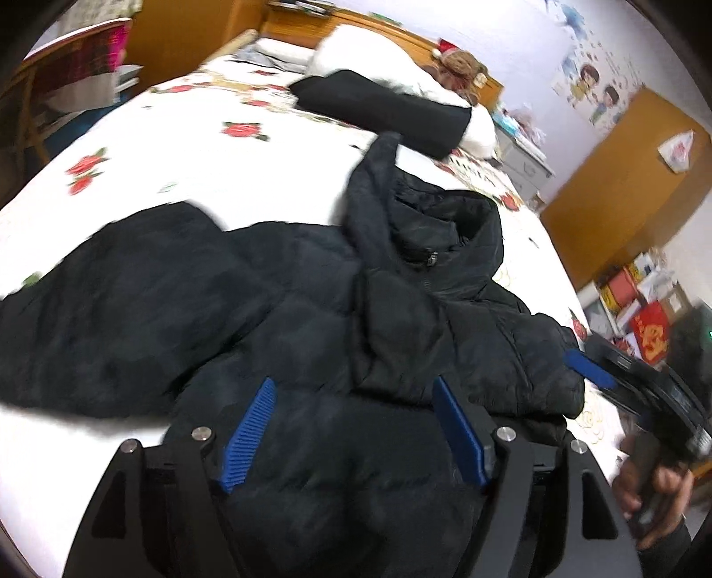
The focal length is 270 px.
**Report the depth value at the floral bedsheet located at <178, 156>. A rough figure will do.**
About 33 centimetres.

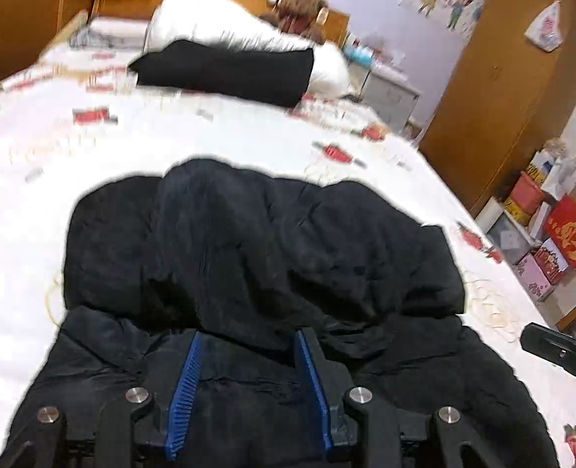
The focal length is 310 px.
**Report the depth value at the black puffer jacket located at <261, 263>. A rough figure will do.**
About 25 centimetres.

